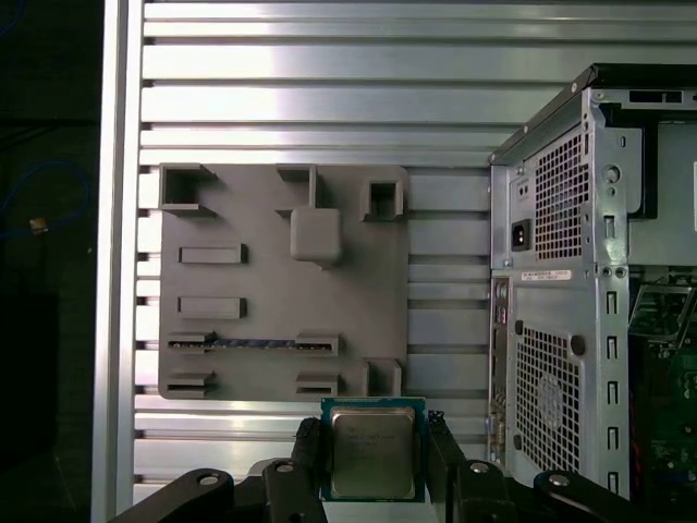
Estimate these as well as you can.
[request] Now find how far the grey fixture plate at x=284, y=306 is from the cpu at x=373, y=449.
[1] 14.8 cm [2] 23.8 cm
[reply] 2
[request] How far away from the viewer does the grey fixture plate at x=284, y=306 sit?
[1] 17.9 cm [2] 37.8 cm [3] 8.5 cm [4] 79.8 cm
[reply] 2
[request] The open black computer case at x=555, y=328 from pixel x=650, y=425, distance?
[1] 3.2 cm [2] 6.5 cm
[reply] 2
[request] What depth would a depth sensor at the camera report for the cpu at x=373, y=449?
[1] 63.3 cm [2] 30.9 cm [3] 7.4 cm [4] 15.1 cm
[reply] 4
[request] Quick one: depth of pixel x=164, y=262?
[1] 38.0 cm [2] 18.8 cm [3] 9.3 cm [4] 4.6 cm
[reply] 1
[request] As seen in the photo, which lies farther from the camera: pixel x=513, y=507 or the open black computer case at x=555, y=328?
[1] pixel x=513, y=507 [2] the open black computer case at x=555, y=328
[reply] 2
